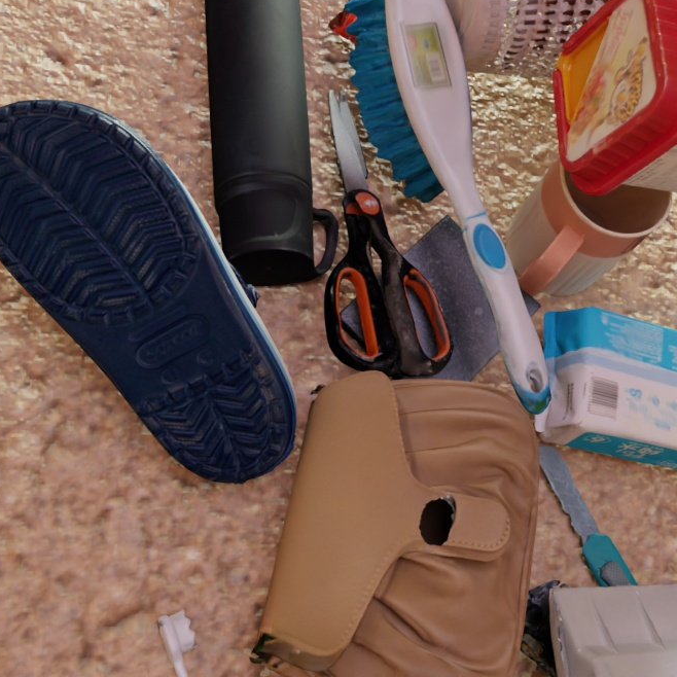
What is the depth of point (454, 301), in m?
0.645
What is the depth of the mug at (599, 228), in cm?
66.0
